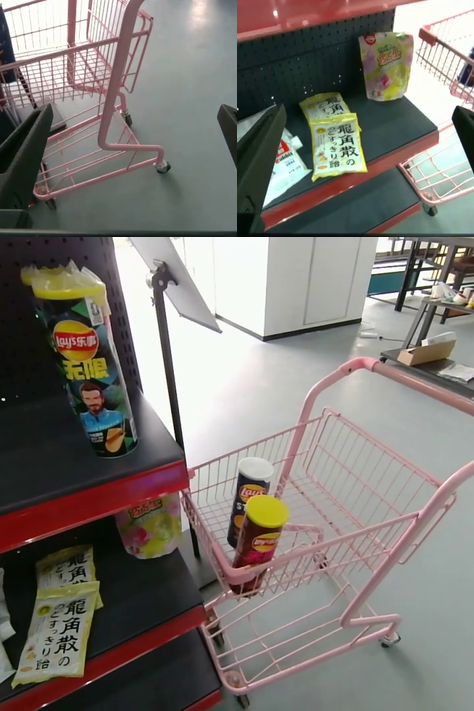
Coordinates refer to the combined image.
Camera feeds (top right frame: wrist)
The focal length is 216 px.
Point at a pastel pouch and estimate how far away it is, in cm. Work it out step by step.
Location: (386, 66)
Edges: (385, 31), (385, 101)
Size in pixels = 101 - 31 = 70 px
Actual size ≈ 20.2 cm
Distance = focal length × actual size / size in pixels = 216 × 20.2 / 70 = 62.3 cm
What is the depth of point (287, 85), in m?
0.619
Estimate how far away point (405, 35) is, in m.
0.629
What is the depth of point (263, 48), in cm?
52.3
